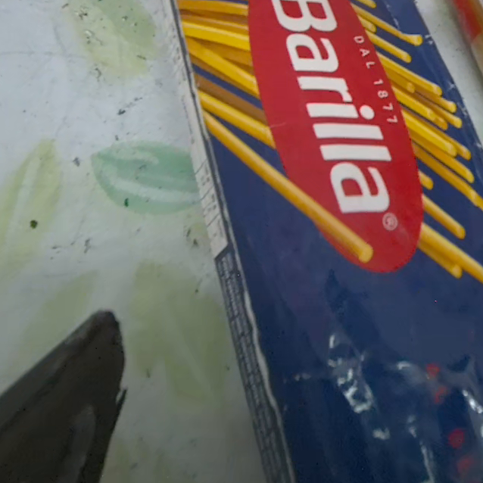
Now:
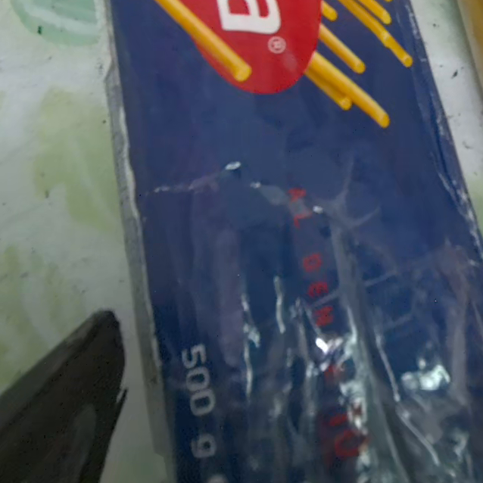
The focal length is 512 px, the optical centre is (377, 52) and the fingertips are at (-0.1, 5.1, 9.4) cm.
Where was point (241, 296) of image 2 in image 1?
[396, 481]
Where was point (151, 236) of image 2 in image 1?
[294, 425]
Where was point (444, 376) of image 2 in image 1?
out of view
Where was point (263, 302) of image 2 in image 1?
out of view
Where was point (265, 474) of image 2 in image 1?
out of view
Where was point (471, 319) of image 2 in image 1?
out of view
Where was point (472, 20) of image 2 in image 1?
out of view
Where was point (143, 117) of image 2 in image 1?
[273, 303]
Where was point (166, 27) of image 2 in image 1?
[287, 213]
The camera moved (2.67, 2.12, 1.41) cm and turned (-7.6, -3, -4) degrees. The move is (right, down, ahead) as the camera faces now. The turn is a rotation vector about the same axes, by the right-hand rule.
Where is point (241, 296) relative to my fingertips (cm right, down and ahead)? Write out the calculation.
Match in image 1: (396, 481)
Lens distortion: small
Without the rotation = (396, 481) rotated by (7.6, 3, 4) degrees = (395, 378)
Disparity in x = 395 - 241 = 154 px
Pixels from centre = 395 - 377 = 18 px
Depth = (focal length * move right - pixels from centre * move ahead) / disparity = (512 * 2.67 - 18 * 1.41) / 154 = (1367.04 - 25.38) / 154 = 1341.66 / 154 = 8.7 cm
Right of the camera: about -2.3 cm
Down from the camera: about 3.9 cm
From the fingertips = (right, down, depth) - fingertips = (-2.3, 3.9, 8.7) - (-0.1, 5.1, 9.4) = (-2.2, -1.2, -0.7) cm
Between the fingers? maybe
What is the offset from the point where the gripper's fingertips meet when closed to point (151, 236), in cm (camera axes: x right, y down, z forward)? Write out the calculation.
Match in image 1: (294, 425)
Lens distortion: small
Without the rotation = (294, 425) rotated by (7.6, 3, 4) degrees = (306, 322)
Disparity in x = 306 - 151 = 155 px
Pixels from centre = 306 - 377 = -71 px
Depth = (focal length * move right - pixels from centre * move ahead) / disparity = (512 * 2.67 - (-71) * 1.41) / 155 = (1367.04 - (-100.11)) / 155 = 1467.15 / 155 = 9.5 cm
Right of the camera: about -4.2 cm
Down from the camera: about 3.2 cm
From the fingertips = (right, down, depth) - fingertips = (-4.2, 3.2, 9.5) - (-0.1, 5.1, 9.4) = (-4.1, -1.9, 0.1) cm
Between the fingers? maybe
